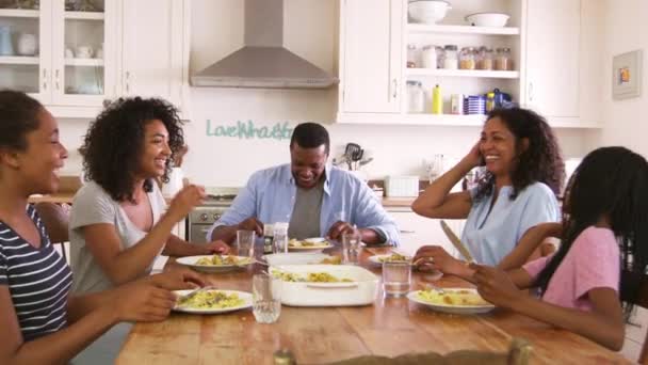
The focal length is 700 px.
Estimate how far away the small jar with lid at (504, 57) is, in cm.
477.7
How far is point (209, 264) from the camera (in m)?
2.143
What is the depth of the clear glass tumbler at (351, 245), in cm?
220.5
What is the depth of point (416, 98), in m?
4.715
